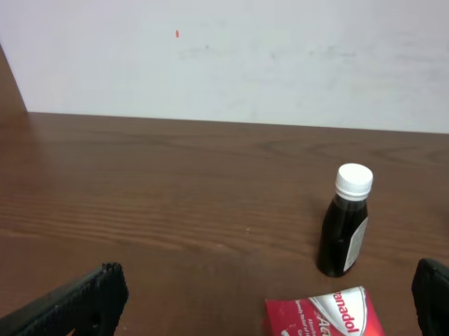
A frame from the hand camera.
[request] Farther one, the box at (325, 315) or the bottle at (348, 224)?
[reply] the bottle
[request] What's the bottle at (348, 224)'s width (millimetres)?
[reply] 38 millimetres
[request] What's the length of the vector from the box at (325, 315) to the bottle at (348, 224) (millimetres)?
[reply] 80 millimetres
